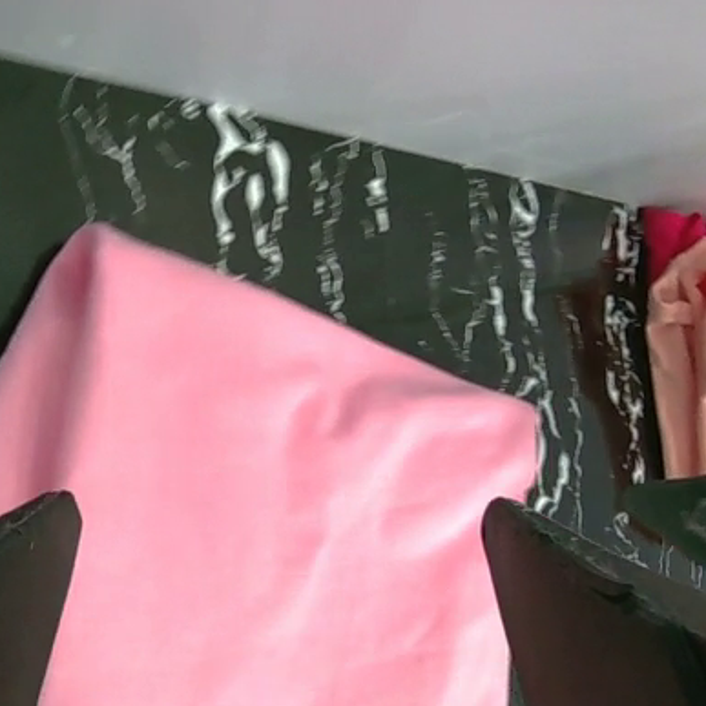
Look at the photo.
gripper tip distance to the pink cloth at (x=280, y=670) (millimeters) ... 149
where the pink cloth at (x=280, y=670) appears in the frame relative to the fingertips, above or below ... below
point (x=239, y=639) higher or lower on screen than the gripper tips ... lower
